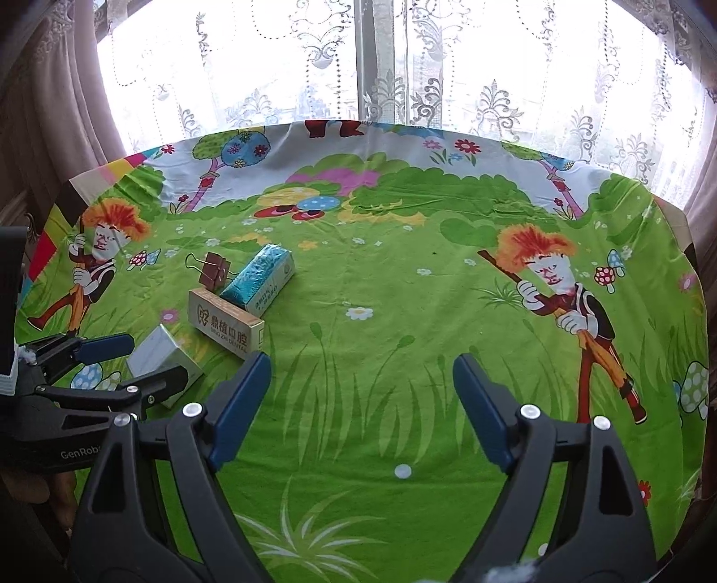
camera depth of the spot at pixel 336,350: 19.7 cm
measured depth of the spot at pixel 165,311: 22.2 cm
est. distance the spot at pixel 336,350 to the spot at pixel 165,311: 18.1 cm
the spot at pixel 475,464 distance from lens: 13.2 cm
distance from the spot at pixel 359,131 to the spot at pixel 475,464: 47.4 cm
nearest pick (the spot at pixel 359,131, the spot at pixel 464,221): the spot at pixel 464,221
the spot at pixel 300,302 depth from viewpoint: 23.0 cm
